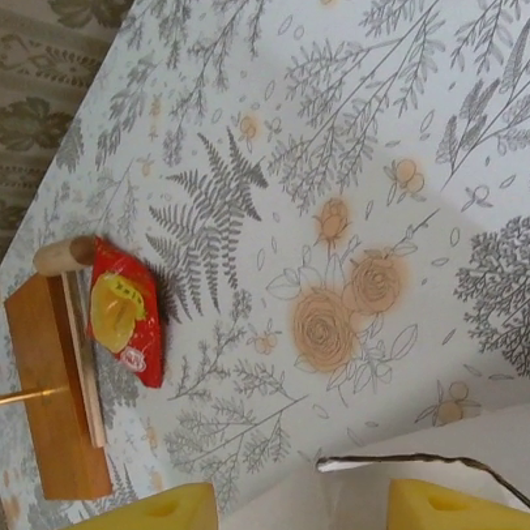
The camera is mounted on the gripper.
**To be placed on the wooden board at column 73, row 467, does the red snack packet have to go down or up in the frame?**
Down.

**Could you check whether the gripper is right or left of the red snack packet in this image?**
Right.

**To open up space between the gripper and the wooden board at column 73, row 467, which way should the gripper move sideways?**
Right.

